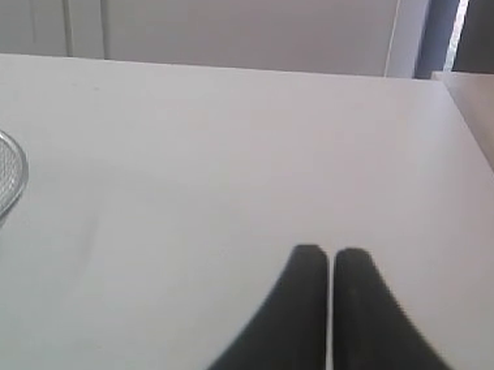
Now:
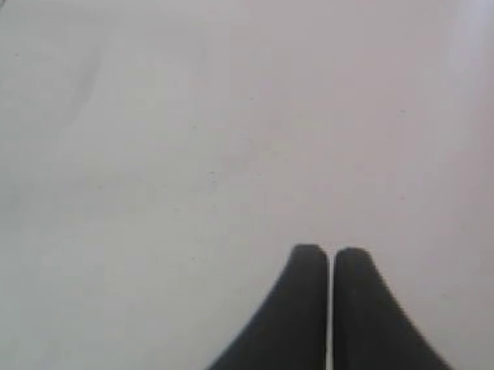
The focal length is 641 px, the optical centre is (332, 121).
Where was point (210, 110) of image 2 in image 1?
[195, 266]
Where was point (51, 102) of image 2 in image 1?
[60, 266]
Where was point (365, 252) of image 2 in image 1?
on the gripper
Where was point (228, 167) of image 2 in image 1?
[212, 322]
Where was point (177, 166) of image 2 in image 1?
[169, 323]
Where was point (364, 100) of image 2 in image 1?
hidden
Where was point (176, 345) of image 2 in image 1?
out of view
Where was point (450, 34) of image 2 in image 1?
[398, 179]
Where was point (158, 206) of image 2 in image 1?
[154, 363]
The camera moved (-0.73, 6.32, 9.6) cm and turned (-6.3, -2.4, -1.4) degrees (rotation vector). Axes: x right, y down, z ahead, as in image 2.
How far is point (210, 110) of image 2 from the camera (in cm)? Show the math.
Match in image 1: (195, 266)
Lens distortion: small
Corrected for the turn = (195, 266) rotated by (6.3, 2.4, 1.4) degrees = (223, 190)
Disparity in y = 190 - 110 = 80 px
Pixels from centre = 190 - 121 = 69 px
Depth = (focal length * move down - pixels from centre * move ahead) / disparity = (641 * 6.32 - 69 * 9.6) / 80 = (4051.12 - 662.4) / 80 = 3388.72 / 80 = 42.4 cm
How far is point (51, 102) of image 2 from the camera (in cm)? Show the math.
Match in image 1: (60, 266)
Lens distortion: small
Corrected for the turn = (60, 266) rotated by (6.3, 2.4, 1.4) degrees = (93, 186)
Disparity in y = 186 - 102 = 84 px
Pixels from centre = 186 - 121 = 65 px
Depth = (focal length * move down - pixels from centre * move ahead) / disparity = (641 * 6.32 - 65 * 9.6) / 84 = (4051.12 - 624) / 84 = 3427.12 / 84 = 40.8 cm
